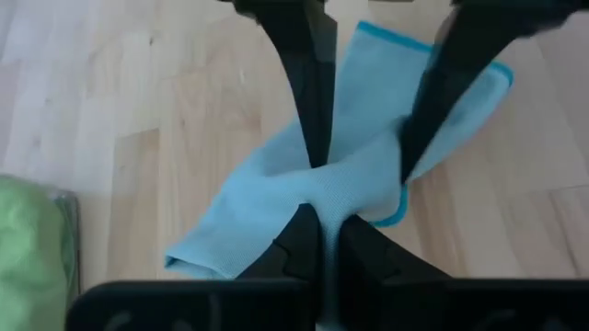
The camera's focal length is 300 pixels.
Taking depth into account, point (x=394, y=178) and point (x=109, y=133) are 266 millimetres apart.
The picture puts point (x=442, y=257) at a depth of 171 millimetres.
Of point (x=50, y=216) and point (x=394, y=178), the camera is closer to point (x=394, y=178).
For point (x=561, y=52) versus point (x=109, y=133), closer to the camera is point (x=561, y=52).
The picture puts point (x=109, y=259) at a depth of 237 millimetres.
The z-distance from the camera to point (x=190, y=103) is 252 millimetres.
distance from point (x=442, y=257) to point (x=561, y=52) is roughly 145 millimetres
